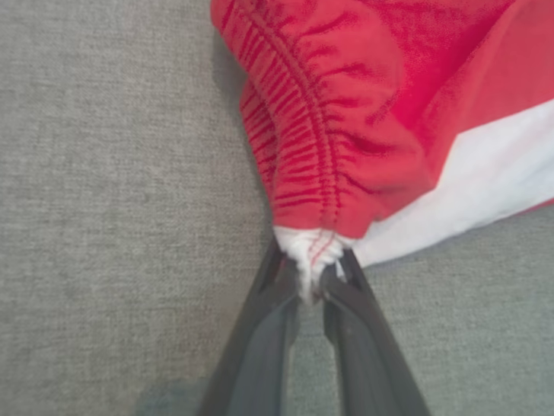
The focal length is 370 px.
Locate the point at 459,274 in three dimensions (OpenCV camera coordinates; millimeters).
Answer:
(65, 24, 132)

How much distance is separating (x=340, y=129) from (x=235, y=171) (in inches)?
1.98

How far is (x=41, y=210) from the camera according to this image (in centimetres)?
11.2

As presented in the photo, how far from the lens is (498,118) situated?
11.2cm

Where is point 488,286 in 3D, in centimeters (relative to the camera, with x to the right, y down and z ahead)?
(7.7, 2.9, 13.4)

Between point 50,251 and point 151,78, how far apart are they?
0.208ft

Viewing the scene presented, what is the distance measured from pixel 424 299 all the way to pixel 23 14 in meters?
0.17

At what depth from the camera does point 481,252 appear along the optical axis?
13.7 centimetres

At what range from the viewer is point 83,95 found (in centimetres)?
12.5

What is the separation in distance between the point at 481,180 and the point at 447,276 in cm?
4.0

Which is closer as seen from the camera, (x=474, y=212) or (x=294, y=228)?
(x=294, y=228)

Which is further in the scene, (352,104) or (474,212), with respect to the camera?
(474,212)

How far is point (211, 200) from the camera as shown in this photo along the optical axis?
0.399 ft

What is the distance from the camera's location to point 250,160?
128 millimetres

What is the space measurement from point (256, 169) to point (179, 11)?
0.07 m

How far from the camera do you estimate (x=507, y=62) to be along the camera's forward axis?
111 millimetres

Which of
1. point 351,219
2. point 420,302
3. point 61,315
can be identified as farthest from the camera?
point 420,302

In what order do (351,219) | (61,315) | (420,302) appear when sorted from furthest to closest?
(420,302), (61,315), (351,219)

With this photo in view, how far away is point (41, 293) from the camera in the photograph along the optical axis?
10.6 cm

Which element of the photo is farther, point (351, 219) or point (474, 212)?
point (474, 212)

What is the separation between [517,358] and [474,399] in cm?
2.3

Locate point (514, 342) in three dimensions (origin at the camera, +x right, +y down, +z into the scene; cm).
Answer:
(8.5, 4.8, 13.0)

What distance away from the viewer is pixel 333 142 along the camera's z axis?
86mm
